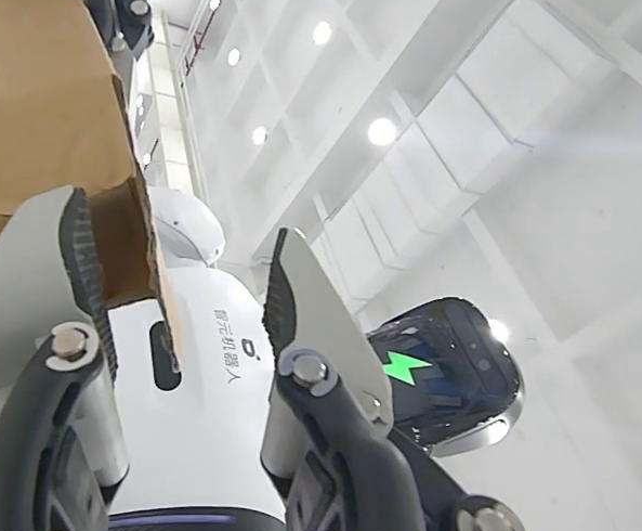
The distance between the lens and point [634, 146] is 412 centimeters.
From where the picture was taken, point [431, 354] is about 63 centimeters away.
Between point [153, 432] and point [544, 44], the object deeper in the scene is point [544, 44].
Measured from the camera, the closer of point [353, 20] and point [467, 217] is point [467, 217].
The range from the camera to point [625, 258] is 404 centimeters.
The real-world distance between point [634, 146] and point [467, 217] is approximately 137 centimeters.
